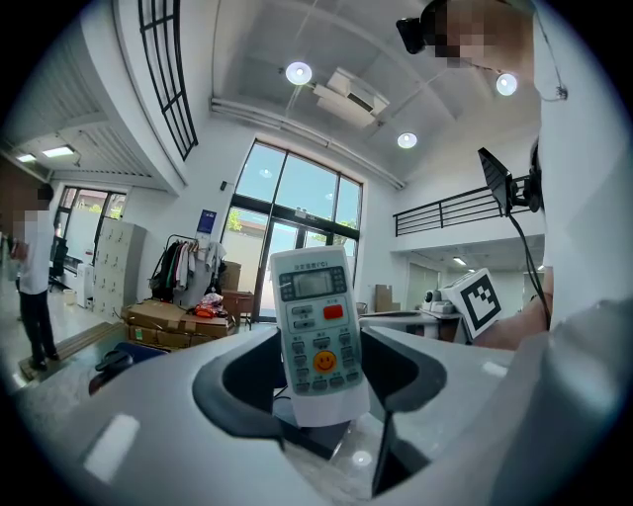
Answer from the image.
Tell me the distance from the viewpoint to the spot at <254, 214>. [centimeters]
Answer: 306.7
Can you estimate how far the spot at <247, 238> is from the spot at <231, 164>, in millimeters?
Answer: 1652
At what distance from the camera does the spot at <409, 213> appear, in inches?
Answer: 158.9
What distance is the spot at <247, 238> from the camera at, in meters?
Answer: 2.976
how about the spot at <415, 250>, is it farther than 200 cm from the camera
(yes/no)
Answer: yes
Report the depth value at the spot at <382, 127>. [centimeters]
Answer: 331.3
